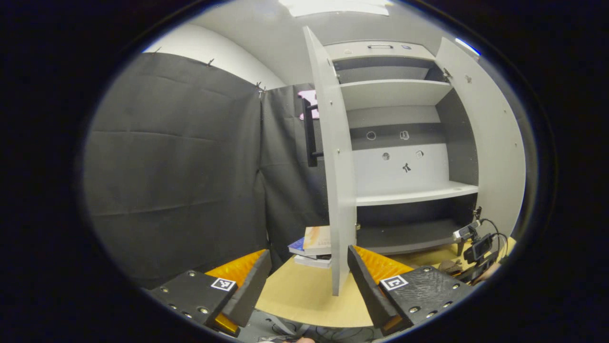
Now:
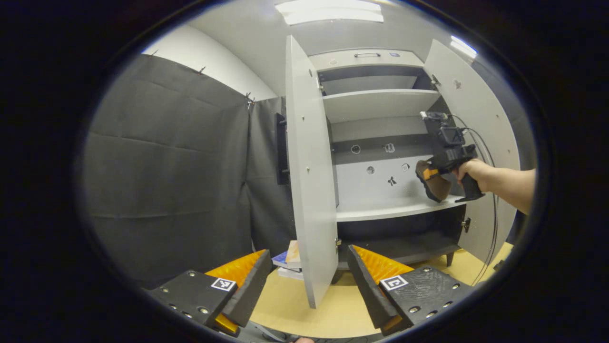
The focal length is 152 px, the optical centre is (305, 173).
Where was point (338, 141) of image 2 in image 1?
[354, 127]
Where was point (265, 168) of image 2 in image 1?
[279, 155]
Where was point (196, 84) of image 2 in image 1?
[206, 75]
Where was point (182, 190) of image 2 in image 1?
[197, 180]
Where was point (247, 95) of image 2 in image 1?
[258, 84]
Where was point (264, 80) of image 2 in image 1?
[272, 70]
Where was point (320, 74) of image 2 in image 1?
[335, 63]
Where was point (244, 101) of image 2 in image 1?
[255, 91]
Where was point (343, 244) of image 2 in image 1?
[361, 229]
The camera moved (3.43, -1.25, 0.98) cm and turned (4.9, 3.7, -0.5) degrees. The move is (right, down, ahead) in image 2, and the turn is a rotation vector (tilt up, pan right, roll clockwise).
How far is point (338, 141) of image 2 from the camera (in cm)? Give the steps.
Same point in image 1: (354, 127)
Lens distortion: too large to triangulate
Depth ≈ 71.0 cm
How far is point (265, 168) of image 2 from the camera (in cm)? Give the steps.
Same point in image 1: (279, 155)
Lens distortion: small
With the camera's turn undone = (279, 155) rotated by (-4.9, -3.7, 0.5) degrees = (269, 168)
Disparity in x = 269 − 265 = 4 px, too small to triangulate
Depth ≈ 108.0 cm
